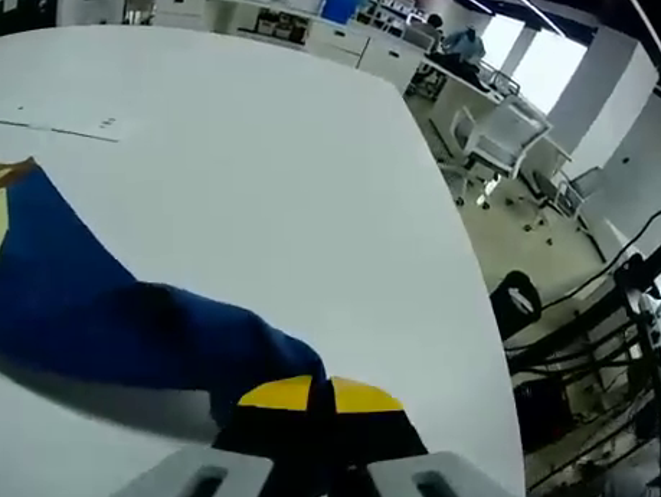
Give me the range from the camera to the point at (327, 35).
(1) 305.2 cm
(2) 87.9 cm
(3) 47.2 cm
(4) 163.8 cm
4
Taking depth into account, what's the distance between the point at (245, 71) and the point at (339, 69)?
(1) 50.2 cm
(2) 29.4 cm
2
The point at (114, 97) nearer to the lens than the point at (383, 136)?
(1) No
(2) Yes
2
Find how much deeper the point at (245, 71) is than the point at (297, 316) in this image.
(1) 16.3 cm
(2) 27.3 cm
(3) 45.8 cm
2
So how far away from us is the point at (320, 291) in this picture?
(1) 74.9 cm
(2) 23.9 cm
(3) 132.5 cm
(4) 42.3 cm
2
Distance from the point at (297, 316) to the point at (114, 97)?
(1) 22.8 cm
(2) 40.1 cm
2
